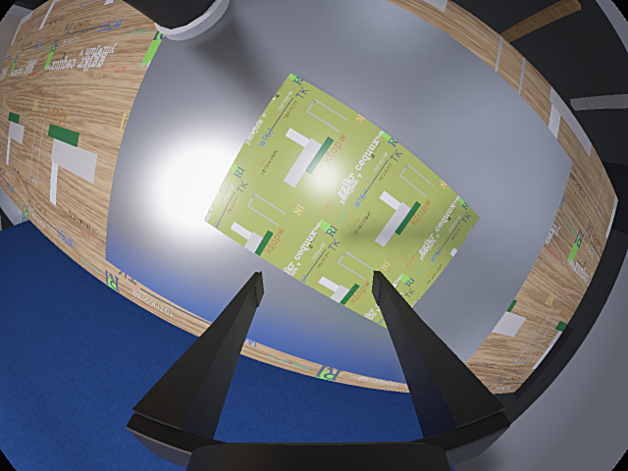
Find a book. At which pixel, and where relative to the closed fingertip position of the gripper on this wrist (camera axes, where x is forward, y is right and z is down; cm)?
(339, 202), offset (7.4, 2.0, -5.7)

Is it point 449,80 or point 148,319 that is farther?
point 148,319

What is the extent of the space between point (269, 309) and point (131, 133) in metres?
0.266

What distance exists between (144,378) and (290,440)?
1.200 feet

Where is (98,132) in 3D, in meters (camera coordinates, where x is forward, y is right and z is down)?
(0.197, -0.283, -0.135)

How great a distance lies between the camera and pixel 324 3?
0.160 m

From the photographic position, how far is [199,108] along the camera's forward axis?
195mm

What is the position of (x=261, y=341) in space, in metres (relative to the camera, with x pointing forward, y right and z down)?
(0.273, -0.066, 0.135)

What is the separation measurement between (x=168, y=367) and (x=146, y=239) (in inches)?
16.14

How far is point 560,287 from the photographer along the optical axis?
0.253m

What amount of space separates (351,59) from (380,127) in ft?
0.244

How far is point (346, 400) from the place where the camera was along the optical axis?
55.9 cm

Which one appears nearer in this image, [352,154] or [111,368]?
[352,154]

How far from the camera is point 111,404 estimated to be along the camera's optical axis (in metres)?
0.268

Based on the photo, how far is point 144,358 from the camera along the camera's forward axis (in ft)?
1.390

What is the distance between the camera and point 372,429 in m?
0.477

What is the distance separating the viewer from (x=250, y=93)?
0.192m

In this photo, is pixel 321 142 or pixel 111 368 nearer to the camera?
pixel 321 142
